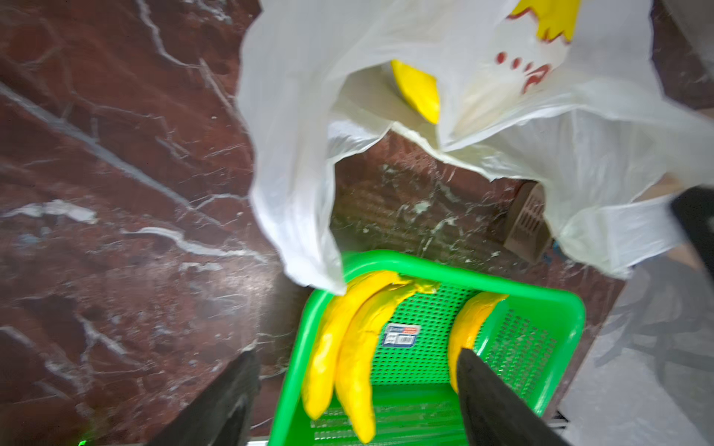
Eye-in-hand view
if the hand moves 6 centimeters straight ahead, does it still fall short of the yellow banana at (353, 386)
Yep.
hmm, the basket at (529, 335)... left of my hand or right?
My answer: right.
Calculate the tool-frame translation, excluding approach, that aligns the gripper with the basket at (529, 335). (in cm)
Shift 25.7 centimeters right and 21.9 centimeters down.
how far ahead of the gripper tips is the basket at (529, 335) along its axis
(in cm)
19.6 centimeters ahead.
